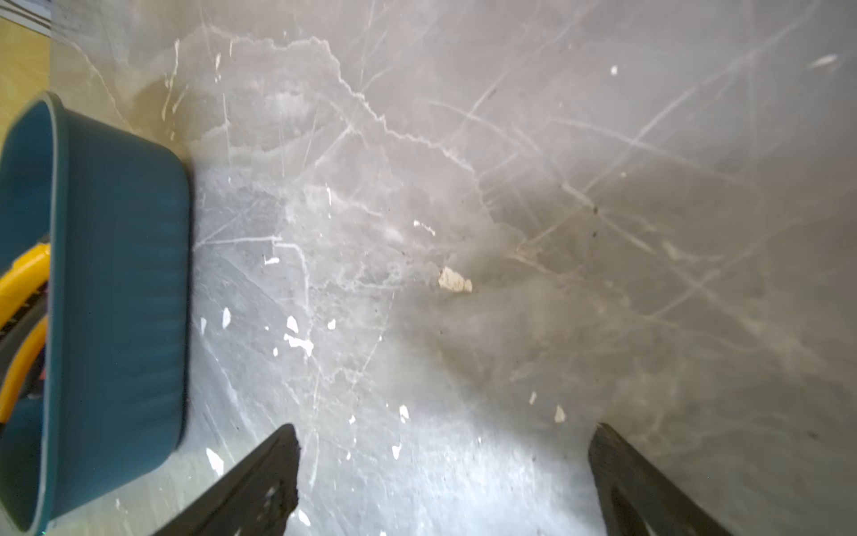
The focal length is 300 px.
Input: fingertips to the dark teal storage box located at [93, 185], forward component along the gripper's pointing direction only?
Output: 11.4 cm.
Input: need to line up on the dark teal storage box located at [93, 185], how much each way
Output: 20.4 cm to the left / 5.0 cm up.
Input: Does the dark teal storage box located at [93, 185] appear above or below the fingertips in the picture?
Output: Above.
